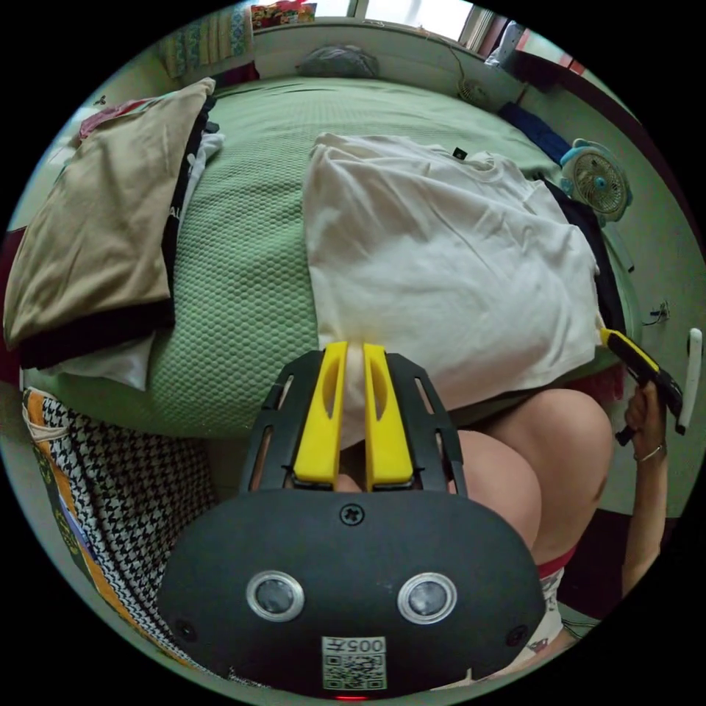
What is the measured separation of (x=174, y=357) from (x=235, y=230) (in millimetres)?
164

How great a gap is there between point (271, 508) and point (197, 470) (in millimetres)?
772

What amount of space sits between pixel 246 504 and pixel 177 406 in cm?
22.3

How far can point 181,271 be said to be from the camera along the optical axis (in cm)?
18.2

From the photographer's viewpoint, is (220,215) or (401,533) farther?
(220,215)

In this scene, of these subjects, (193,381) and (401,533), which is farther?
(193,381)

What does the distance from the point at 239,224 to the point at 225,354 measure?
0.520 ft

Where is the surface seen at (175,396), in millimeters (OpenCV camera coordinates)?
(-208, 43, 178)

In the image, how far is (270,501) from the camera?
1.91 inches

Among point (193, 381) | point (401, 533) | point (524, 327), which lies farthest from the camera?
point (524, 327)

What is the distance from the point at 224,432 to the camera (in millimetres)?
209

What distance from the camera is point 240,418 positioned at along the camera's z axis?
20.4 centimetres

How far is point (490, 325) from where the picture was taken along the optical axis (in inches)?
8.22

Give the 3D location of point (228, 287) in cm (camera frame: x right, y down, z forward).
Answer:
(-13.9, -7.7, 18.8)

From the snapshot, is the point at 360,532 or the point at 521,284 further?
the point at 521,284

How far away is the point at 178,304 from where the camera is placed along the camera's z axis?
17.9cm

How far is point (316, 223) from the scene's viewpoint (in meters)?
0.19

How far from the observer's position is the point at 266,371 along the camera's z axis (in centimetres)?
19.5

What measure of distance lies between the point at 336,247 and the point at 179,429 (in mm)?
297

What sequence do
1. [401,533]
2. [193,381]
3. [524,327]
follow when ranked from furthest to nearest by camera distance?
[524,327] → [193,381] → [401,533]

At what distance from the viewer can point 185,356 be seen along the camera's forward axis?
176 mm

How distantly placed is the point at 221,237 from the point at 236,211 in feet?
0.14

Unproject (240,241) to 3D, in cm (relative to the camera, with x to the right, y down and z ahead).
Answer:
(-13.5, -13.6, 19.3)
